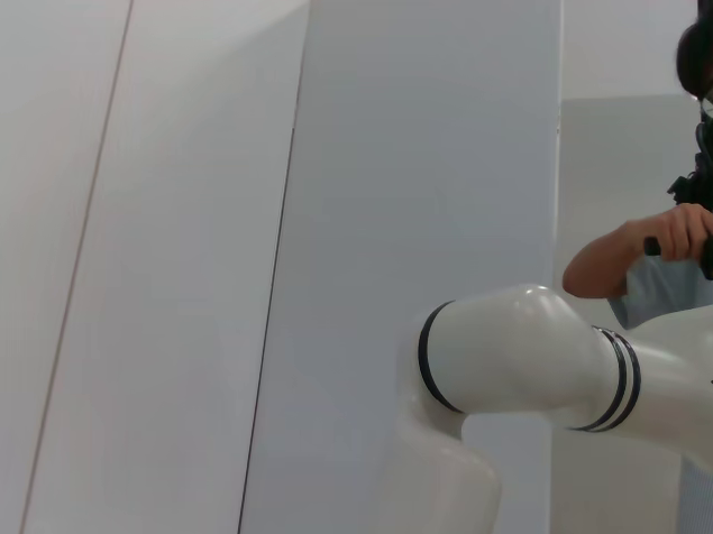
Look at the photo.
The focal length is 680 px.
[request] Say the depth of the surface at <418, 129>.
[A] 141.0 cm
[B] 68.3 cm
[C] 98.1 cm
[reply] C
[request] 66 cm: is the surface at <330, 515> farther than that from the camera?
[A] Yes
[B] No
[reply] A
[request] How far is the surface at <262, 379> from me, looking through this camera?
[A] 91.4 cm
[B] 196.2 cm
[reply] A
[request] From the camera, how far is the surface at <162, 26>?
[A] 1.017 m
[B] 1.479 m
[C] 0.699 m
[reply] C
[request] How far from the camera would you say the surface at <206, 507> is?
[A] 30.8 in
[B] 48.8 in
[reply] A
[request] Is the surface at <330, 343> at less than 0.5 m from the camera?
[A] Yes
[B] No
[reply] B
